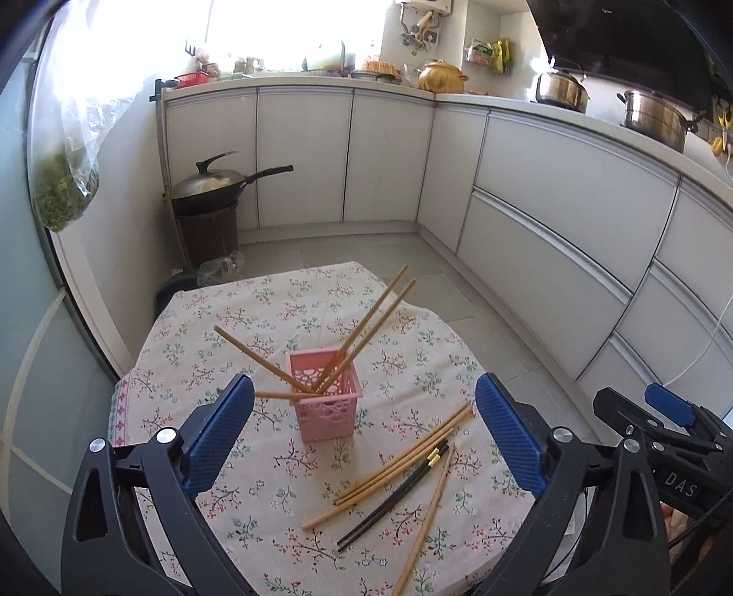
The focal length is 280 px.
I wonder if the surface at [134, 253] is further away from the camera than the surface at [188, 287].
No.
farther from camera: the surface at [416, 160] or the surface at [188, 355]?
surface at [416, 160]
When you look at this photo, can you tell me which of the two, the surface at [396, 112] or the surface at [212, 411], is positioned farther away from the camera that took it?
surface at [396, 112]
